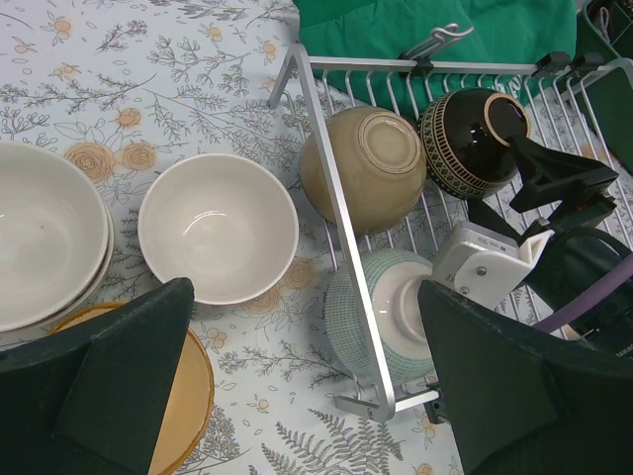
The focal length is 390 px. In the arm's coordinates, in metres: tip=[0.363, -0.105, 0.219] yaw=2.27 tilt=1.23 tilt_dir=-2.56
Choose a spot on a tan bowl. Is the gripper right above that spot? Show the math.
Tan bowl: pixel (190, 405)
Where the gripper would land: (232, 333)
Offset right in the picture ≈ -0.032 m
Offset up in the picture ≈ -0.051 m
Picture right, in the arm's axes = (cos(yaw), sin(yaw)) = (cos(2.27), sin(2.27)) = (-0.644, 0.765)
Picture up, in the arm's axes = (-sin(yaw), cos(yaw)) = (-0.765, -0.644)
Move = offset right * picture right + offset up * picture up = -0.032 * (-0.644, 0.765) + (-0.051) * (-0.765, -0.644) = (0.060, 0.008) m
New position = tip + move = (0.363, -0.105) + (0.060, 0.008) = (0.423, -0.097) m
Distance to move = sqrt(0.060^2 + 0.008^2) = 0.061 m
Lined up (within 0.02 m)? 0.061 >= 0.02, so no
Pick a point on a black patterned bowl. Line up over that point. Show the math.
Black patterned bowl: pixel (467, 128)
Where the gripper would land: (232, 333)
Offset right in the picture ≈ 0.177 m
Offset up in the picture ≈ 0.173 m
Picture right, in the arm's axes = (cos(yaw), sin(yaw)) = (cos(2.27), sin(2.27)) = (-0.644, 0.765)
Picture up, in the arm's axes = (-sin(yaw), cos(yaw)) = (-0.765, -0.644)
Move = offset right * picture right + offset up * picture up = 0.177 * (-0.644, 0.765) + 0.173 * (-0.765, -0.644) = (-0.246, 0.024) m
New position = tip + move = (0.363, -0.105) + (-0.246, 0.024) = (0.117, -0.081) m
Distance to move = sqrt((-0.246)^2 + 0.024^2) = 0.247 m
Lined up before the move (within 0.02 m)? 0.247 >= 0.02, so no
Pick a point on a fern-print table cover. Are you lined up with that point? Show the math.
Fern-print table cover: pixel (131, 88)
Where the gripper would land: (232, 333)
Offset right in the picture ≈ -0.111 m
Offset up in the picture ≈ 0.216 m
Picture right, in the arm's axes = (cos(yaw), sin(yaw)) = (cos(2.27), sin(2.27)) = (-0.644, 0.765)
Picture up, in the arm's axes = (-sin(yaw), cos(yaw)) = (-0.765, -0.644)
Move = offset right * picture right + offset up * picture up = -0.111 * (-0.644, 0.765) + 0.216 * (-0.765, -0.644) = (-0.094, -0.224) m
New position = tip + move = (0.363, -0.105) + (-0.094, -0.224) = (0.269, -0.329) m
Distance to move = sqrt((-0.094)^2 + (-0.224)^2) = 0.243 m
Lined up (within 0.02 m)? 0.243 >= 0.02, so no
